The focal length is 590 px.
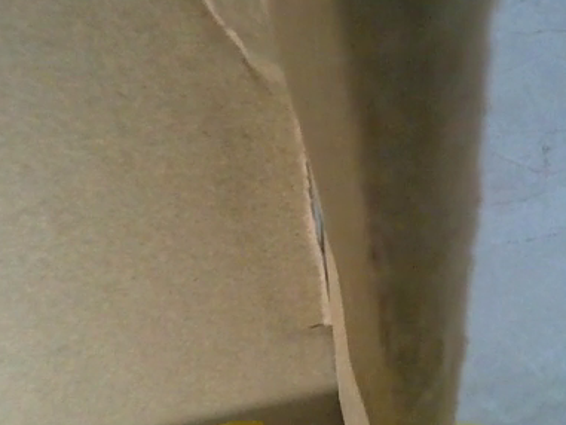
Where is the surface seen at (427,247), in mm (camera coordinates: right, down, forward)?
(46, 11, 182)

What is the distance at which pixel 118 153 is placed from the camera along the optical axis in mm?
190

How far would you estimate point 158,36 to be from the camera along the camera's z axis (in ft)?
0.630

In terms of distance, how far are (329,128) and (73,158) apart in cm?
8.1

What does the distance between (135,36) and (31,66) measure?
3.4 centimetres

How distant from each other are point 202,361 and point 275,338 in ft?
0.079

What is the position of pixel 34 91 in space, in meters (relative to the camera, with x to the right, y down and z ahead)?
(-0.077, -0.038, 0.192)

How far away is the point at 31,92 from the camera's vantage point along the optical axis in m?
0.192

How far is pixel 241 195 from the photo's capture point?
0.618 feet

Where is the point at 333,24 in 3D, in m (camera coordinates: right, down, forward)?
(0.014, -0.053, 0.165)

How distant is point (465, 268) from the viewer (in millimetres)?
191

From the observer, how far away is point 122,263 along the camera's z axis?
18.8 cm

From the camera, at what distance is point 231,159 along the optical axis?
189mm

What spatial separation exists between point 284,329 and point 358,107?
0.074 metres

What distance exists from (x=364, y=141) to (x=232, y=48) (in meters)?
0.060

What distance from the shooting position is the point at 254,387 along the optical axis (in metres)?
0.185

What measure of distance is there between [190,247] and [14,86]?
2.94 inches

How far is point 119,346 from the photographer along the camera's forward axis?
187 mm
